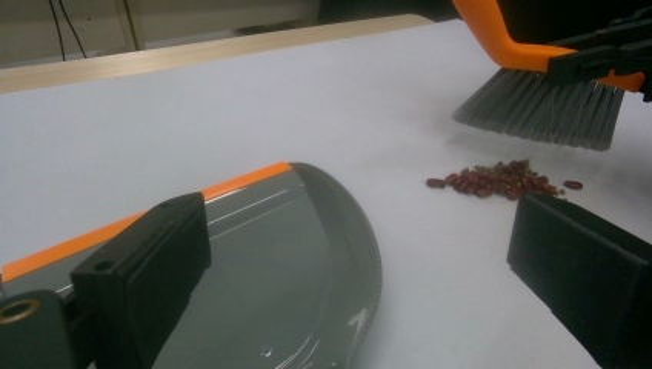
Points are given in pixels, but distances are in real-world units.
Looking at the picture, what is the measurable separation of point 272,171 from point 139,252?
0.625 feet

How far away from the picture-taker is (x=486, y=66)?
0.48 meters

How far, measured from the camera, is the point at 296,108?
1.083 feet

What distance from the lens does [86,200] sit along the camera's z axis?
0.705 feet

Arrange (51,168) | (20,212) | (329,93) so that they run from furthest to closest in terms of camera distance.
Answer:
(329,93) → (51,168) → (20,212)

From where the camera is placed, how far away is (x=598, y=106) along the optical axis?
0.29 meters

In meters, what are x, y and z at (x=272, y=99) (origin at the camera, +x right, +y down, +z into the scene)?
(-0.054, -0.086, 0.337)

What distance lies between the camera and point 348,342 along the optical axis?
0.565 ft

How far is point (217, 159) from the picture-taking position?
259mm

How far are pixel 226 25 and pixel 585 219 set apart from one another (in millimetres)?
1661

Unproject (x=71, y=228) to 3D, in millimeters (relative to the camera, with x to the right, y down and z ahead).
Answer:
(-153, 26, 199)

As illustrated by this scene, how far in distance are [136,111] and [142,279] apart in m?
0.28

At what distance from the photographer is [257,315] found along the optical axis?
17.5 cm

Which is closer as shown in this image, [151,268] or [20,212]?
[151,268]

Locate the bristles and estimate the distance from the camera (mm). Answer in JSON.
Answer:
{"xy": [537, 109], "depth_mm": 298}

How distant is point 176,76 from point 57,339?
344 mm

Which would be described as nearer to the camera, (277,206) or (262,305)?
(262,305)

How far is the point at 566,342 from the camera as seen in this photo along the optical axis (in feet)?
0.62
